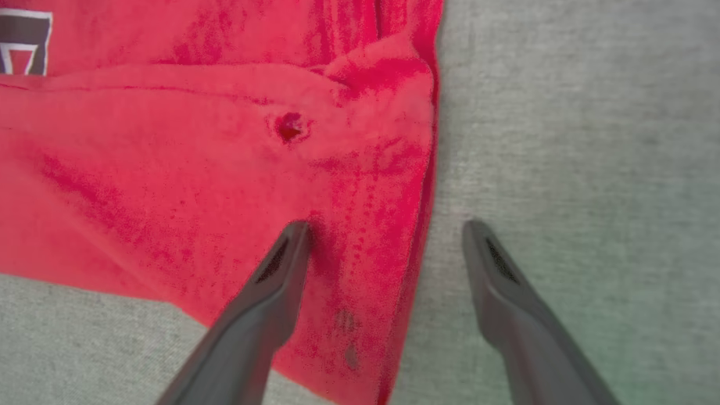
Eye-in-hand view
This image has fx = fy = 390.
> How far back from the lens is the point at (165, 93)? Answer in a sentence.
The point at (165, 93) is at a depth of 12.5 cm.
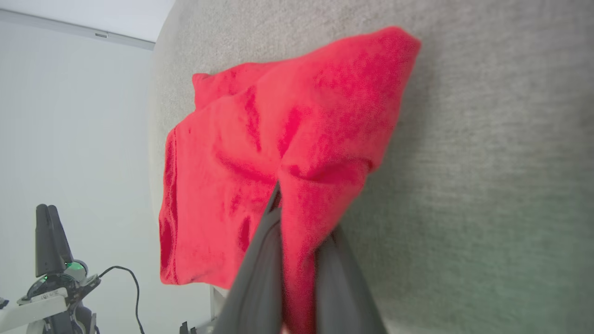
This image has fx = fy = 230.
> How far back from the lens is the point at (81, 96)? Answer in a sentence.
The point at (81, 96) is at a depth of 75.3 cm.
